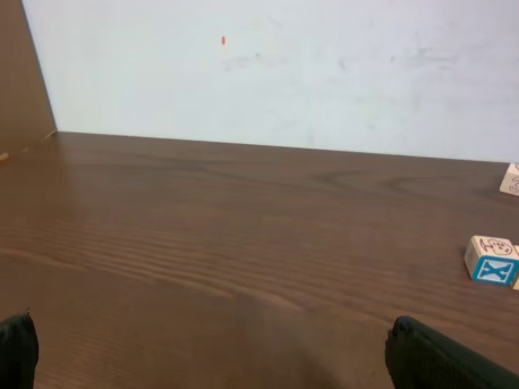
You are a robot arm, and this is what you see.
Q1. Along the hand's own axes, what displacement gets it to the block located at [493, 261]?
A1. right: 246 millimetres / down: 112 millimetres / forward: 194 millimetres

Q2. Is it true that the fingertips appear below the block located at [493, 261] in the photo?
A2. yes

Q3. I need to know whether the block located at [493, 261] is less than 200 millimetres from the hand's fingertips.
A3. no

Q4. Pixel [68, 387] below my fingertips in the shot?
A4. yes

